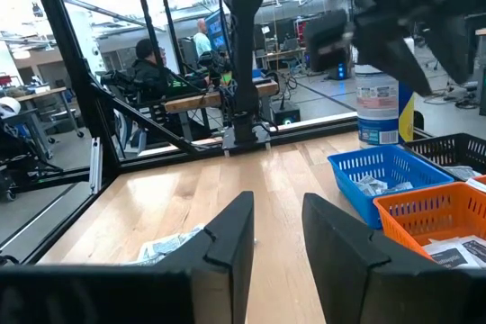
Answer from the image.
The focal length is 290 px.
Input: How much more must the gripper move forward for its fingers to be level with the orange bin at (445,211)?
(A) 6 inches
(B) 13 inches
(C) 9 inches
Output: C
Input: left shift needed to align gripper with the orange bin at (445,211)?
(A) No
(B) Yes
Output: A
